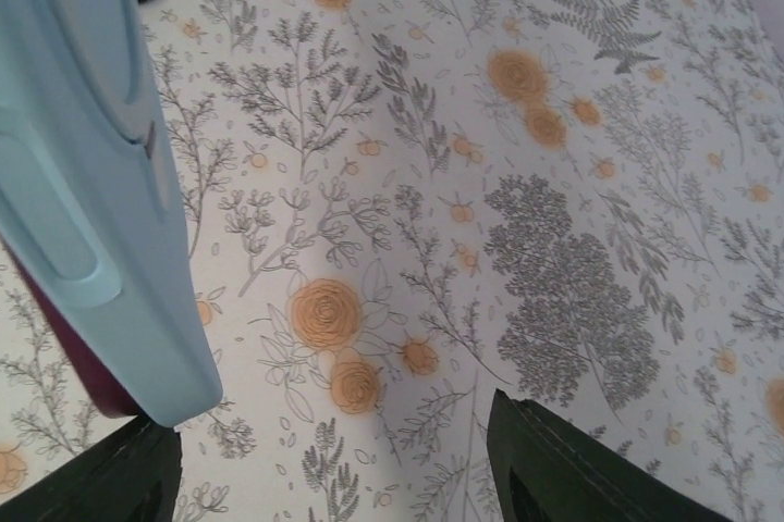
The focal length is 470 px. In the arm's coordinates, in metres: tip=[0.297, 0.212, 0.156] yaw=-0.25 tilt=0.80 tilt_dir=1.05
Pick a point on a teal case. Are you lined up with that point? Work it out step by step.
Teal case: at (23, 75)
Spot straight below the gripper: (269, 425)
Offset right in the picture ≈ -0.046 m
Offset up in the picture ≈ 0.034 m
Picture right, in the arm's axes = (cos(yaw), sin(yaw)) = (cos(-0.25), sin(-0.25)) = (0.969, -0.247)
Picture up, in the arm's axes = (-sin(yaw), cos(yaw)) = (0.247, 0.969)
Move = offset right * picture right + offset up * picture up = -0.046 * (0.969, -0.247) + 0.034 * (0.247, 0.969) = (-0.036, 0.044) m
Target = tip + move = (0.297, 0.212) + (-0.036, 0.044) = (0.261, 0.256) m
Length of the move = sqrt((-0.036)^2 + 0.044^2) = 0.057 m
Lined up (within 0.02 m)? 0.057 >= 0.02, so no
